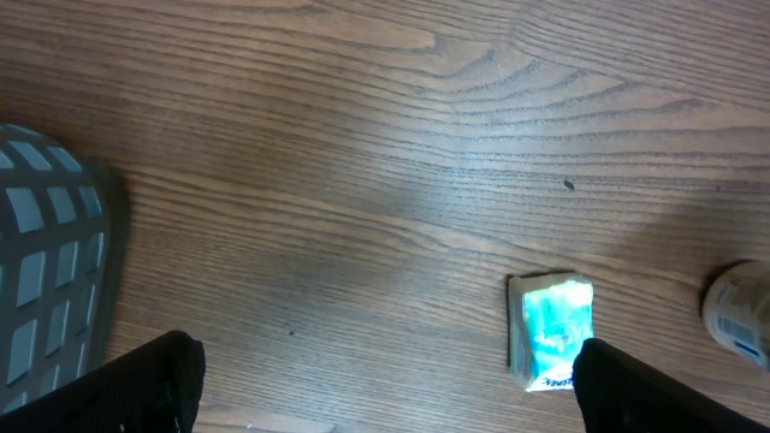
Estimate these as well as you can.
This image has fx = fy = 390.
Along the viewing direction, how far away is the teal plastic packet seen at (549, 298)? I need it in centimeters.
24.9
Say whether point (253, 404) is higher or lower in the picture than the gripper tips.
lower
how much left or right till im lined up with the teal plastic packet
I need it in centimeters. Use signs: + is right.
+10.4
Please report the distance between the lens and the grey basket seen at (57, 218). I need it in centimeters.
17.8
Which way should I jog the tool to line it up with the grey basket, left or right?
left
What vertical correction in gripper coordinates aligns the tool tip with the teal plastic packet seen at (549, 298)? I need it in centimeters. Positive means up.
-8.4
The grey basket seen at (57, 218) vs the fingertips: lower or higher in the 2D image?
higher
